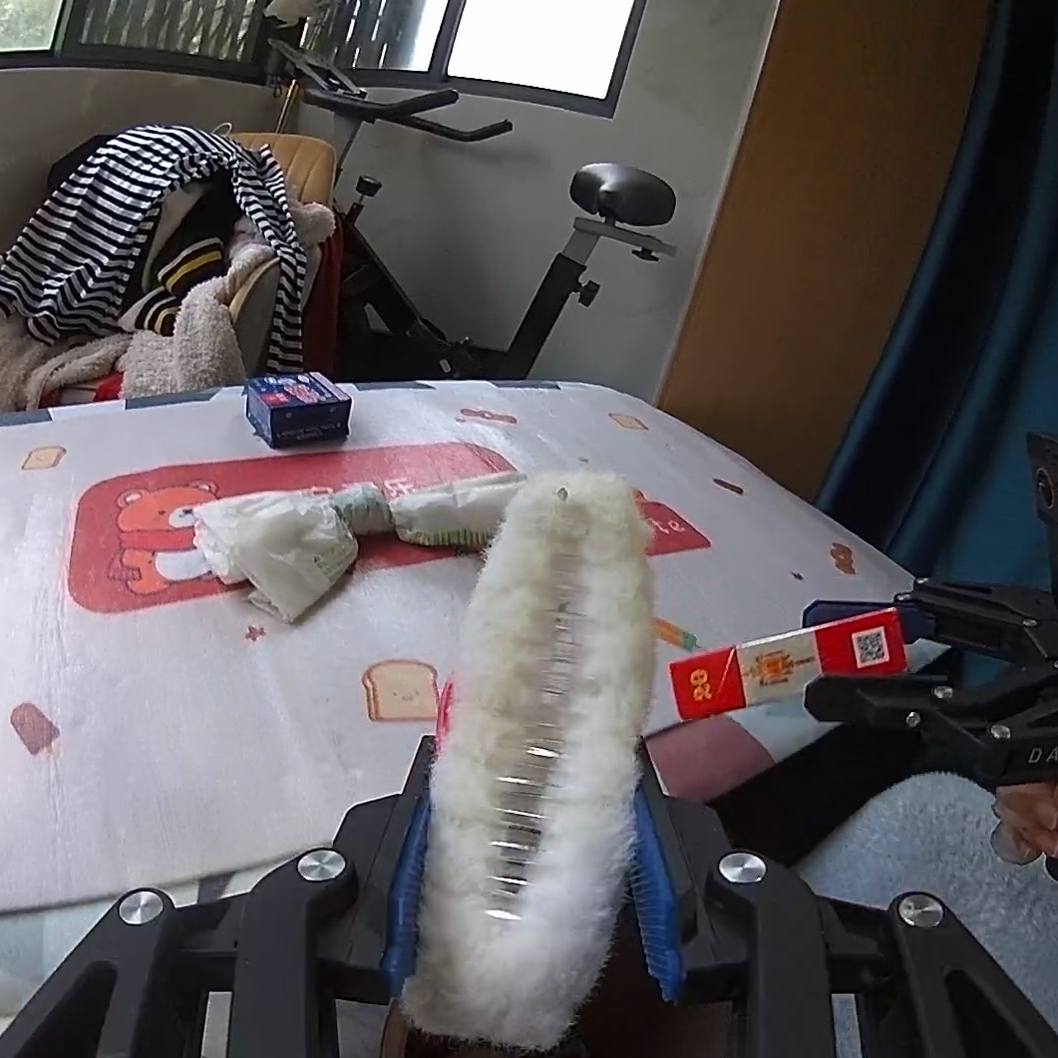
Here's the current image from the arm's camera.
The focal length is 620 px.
A gripper closing on the white fluffy strip at 491,980 needs an opening of about 35 millimetres.
Taking depth into account, the white fluffy strip at 491,980 and the exercise bike at 385,337 are 1321 millimetres apart.
Along the camera's viewing axis, the white fluffy strip at 491,980 is 85 millimetres out.
